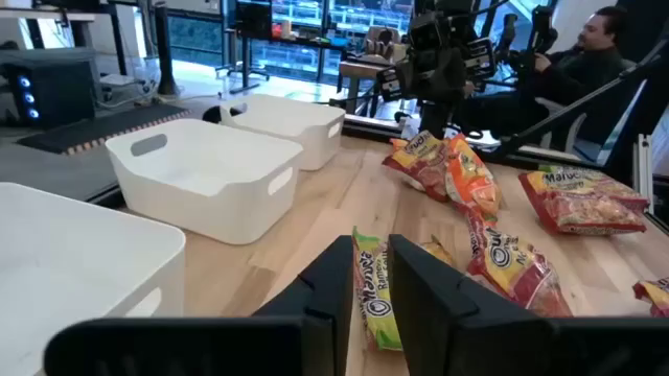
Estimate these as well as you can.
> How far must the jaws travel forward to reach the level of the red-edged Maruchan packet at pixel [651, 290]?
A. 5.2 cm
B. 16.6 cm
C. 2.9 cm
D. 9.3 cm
B
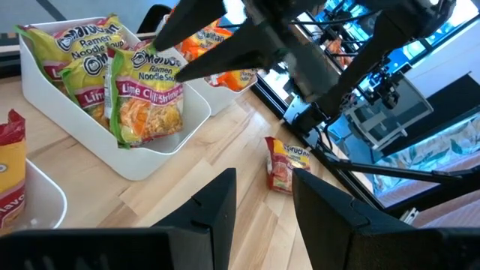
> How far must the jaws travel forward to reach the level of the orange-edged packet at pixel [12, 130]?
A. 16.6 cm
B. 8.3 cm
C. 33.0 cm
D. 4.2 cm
D
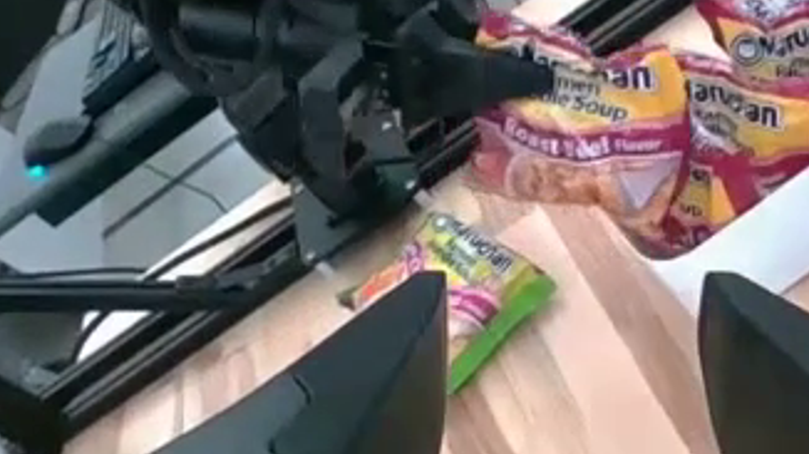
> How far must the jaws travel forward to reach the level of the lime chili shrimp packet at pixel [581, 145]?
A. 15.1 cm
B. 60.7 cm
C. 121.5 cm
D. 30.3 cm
D
